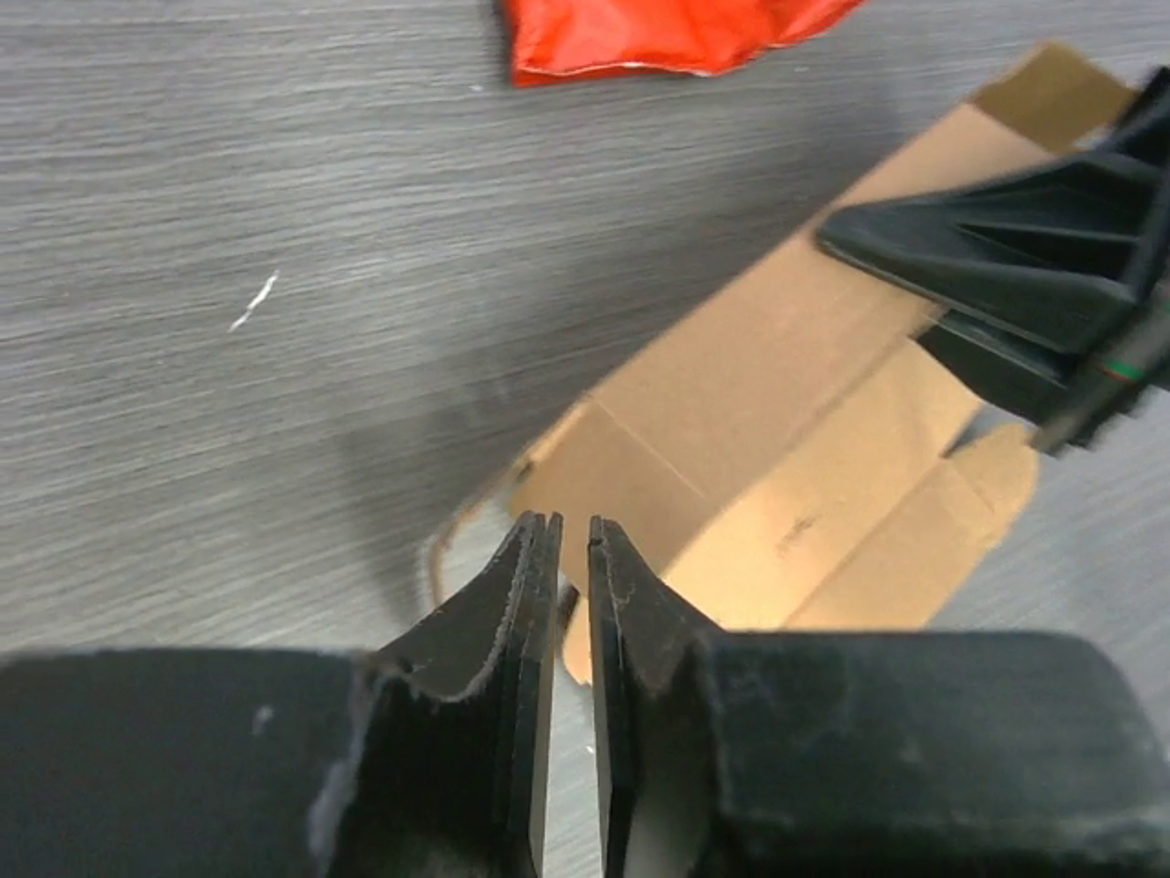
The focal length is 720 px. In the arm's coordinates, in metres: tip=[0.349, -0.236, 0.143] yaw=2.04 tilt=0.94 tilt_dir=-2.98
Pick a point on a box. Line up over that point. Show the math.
Box: pixel (770, 449)
Where the gripper would land: (441, 492)
Gap right in the image ≈ 0.059 m
Gap up in the image ≈ 0.016 m
Image right, in the arm's axes = (cos(yaw), sin(yaw)) = (cos(2.04), sin(2.04)) = (-0.452, 0.892)
Image up, in the arm's axes = (-sin(yaw), cos(yaw)) = (-0.892, -0.452)
Move = gap right × image right + gap up × image up = 0.059 × (-0.452, 0.892) + 0.016 × (-0.892, -0.452) = (-0.041, 0.045) m
Target = tip + move = (0.349, -0.236) + (-0.041, 0.045) = (0.308, -0.191) m
Length of the move = √((-0.041)² + 0.045²) = 0.061 m
Already lined up (within 0.02 m)? 0.061 ≥ 0.02, so no
